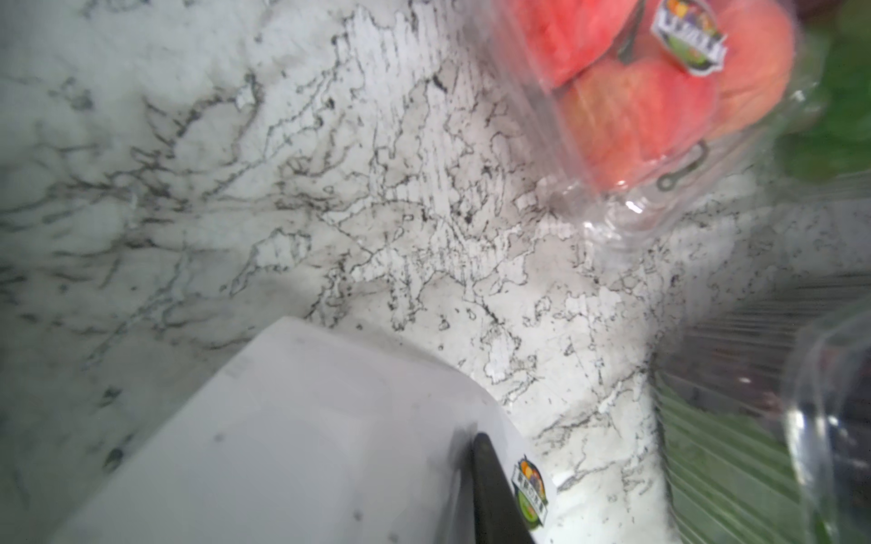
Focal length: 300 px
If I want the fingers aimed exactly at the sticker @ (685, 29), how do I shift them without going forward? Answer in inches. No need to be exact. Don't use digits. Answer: two inches to the right, four inches up
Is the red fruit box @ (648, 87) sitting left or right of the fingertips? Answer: right
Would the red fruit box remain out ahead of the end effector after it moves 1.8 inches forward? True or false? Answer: false
